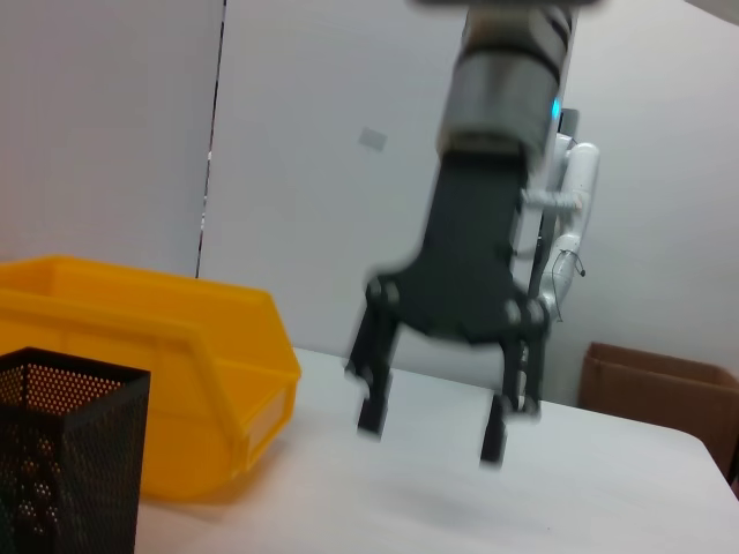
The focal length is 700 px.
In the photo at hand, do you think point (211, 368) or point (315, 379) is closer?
point (211, 368)

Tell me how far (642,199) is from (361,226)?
2.150 m

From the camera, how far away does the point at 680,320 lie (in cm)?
271.6

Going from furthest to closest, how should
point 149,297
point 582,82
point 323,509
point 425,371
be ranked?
point 582,82 > point 425,371 > point 149,297 > point 323,509

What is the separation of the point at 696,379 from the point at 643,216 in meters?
0.638

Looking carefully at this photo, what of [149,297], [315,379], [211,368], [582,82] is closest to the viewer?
[211,368]

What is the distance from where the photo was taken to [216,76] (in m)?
0.838

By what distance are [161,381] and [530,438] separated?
1.204ft

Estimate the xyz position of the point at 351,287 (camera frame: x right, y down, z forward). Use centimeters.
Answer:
(-1.2, 0.9, 83.7)

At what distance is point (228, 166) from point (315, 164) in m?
0.110

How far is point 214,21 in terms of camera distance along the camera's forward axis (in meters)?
0.812

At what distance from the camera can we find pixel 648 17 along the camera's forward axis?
2577mm

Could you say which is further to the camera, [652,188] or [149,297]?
[652,188]

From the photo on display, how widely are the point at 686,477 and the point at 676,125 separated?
2310 mm

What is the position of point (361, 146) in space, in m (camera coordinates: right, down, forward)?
(0.000, -0.156, 0.811)

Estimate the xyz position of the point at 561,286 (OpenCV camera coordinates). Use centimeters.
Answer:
(61.9, 2.0, 218.5)

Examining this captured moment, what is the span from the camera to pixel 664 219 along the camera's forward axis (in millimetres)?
2677

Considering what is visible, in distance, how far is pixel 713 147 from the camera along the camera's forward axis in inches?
102.59

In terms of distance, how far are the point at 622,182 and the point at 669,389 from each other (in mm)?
795

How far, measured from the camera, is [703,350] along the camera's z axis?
2.712m

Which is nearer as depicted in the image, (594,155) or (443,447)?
(443,447)

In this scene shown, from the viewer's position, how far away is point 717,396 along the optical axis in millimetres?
2375

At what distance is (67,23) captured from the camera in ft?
1.903
